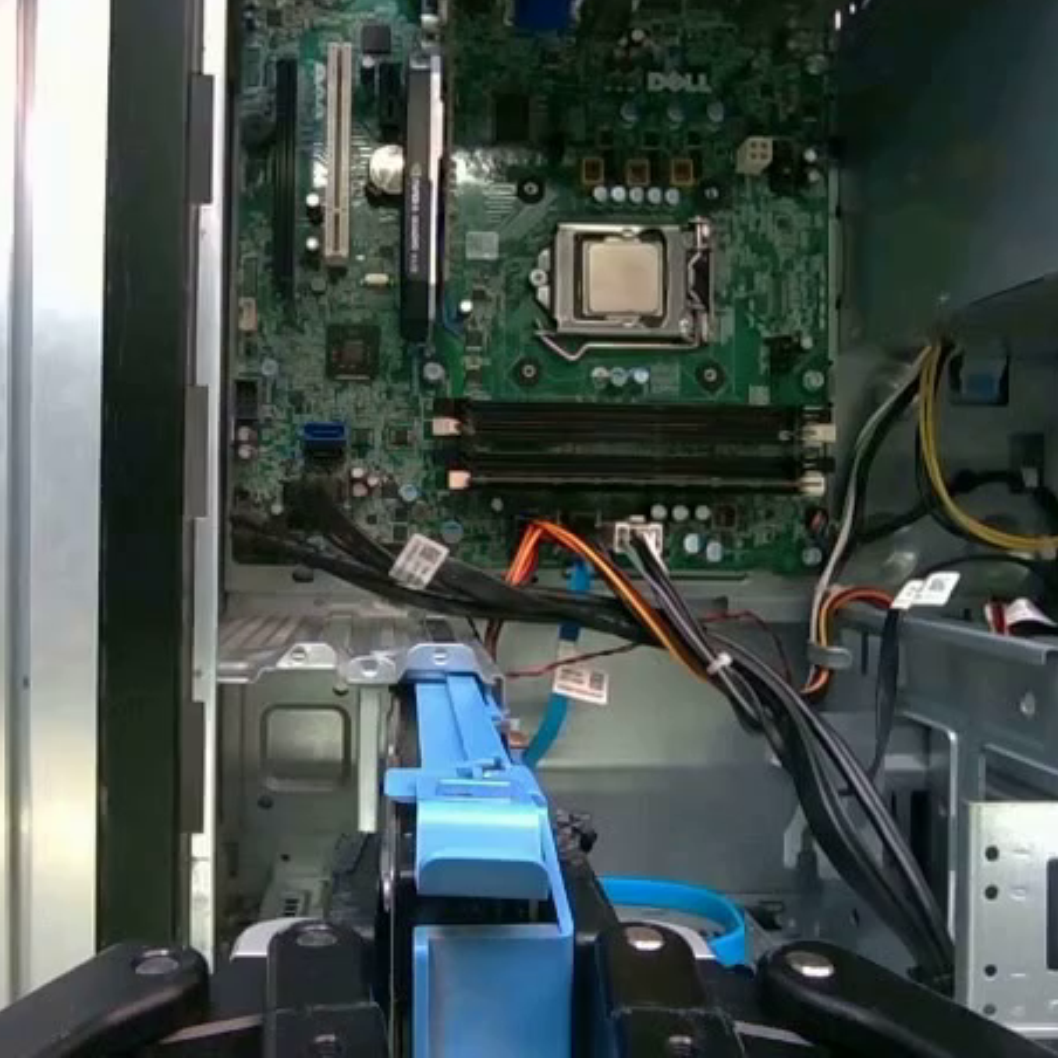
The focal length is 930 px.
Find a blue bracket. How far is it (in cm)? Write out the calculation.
Pixel: (492, 986)
Endpoints: (418, 876), (555, 860)
Size in the image = sqrt((555 - 418)^2 + (876 - 860)^2) = 138 px
True size ≈ 1.8 cm
Depth = focal length * true size / size in the image = 930 * 1.8 / 138 = 12.1 cm
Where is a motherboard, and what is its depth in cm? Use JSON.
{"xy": [534, 286], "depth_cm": 37.7}
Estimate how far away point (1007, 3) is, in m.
0.284
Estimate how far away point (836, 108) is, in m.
0.388
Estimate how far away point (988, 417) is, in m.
0.392
